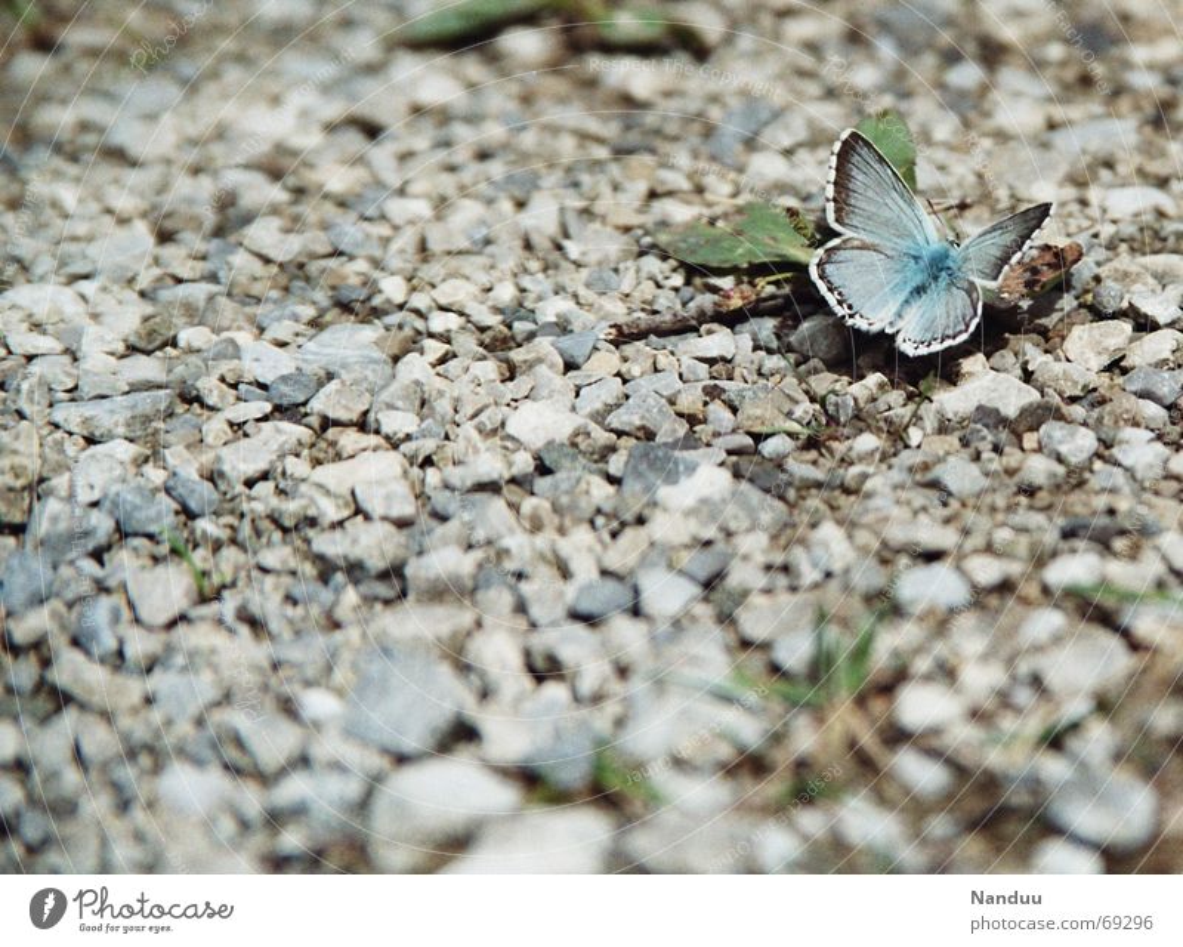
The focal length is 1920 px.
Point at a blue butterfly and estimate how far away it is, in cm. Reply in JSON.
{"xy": [907, 256], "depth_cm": 25.2}
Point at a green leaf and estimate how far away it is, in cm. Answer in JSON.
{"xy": [738, 240], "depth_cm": 26.8}
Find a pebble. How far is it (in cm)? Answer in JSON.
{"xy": [540, 844], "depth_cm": 22.0}
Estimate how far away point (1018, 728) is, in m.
0.22
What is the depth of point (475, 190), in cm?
28.2
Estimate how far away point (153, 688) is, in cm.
22.7
